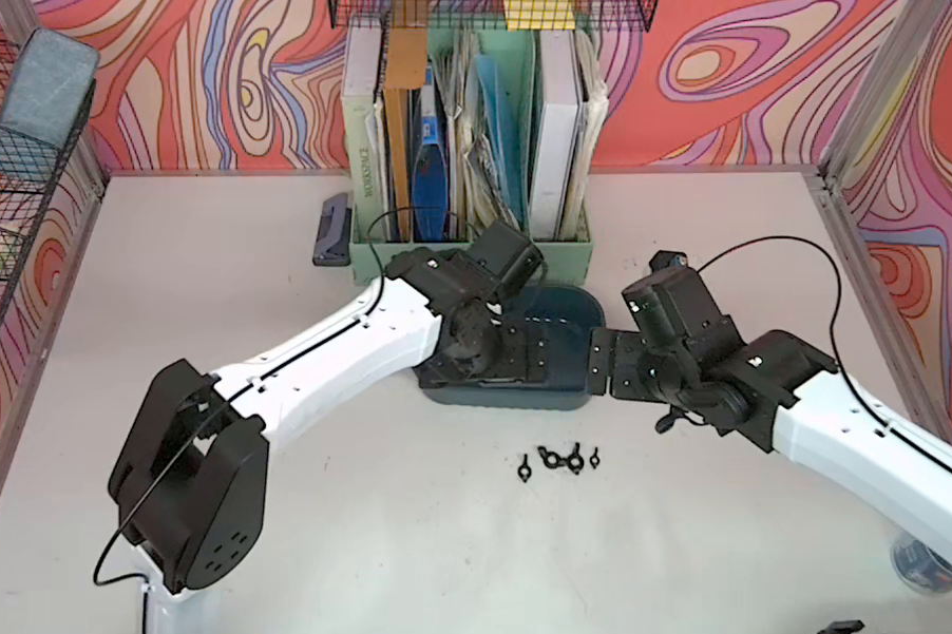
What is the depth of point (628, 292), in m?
0.659
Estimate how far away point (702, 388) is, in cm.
60.0
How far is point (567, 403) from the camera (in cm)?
97.1
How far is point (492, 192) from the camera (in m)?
0.985
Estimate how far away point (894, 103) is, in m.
1.121
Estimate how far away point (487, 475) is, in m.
0.919
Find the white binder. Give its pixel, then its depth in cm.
(557, 99), 93.8 cm
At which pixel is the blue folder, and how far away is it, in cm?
(431, 172), 97.8 cm
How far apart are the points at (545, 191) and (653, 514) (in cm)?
42.2
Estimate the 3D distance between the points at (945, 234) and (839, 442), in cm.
65.0
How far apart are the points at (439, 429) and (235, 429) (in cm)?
49.0
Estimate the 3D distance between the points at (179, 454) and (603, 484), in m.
0.595
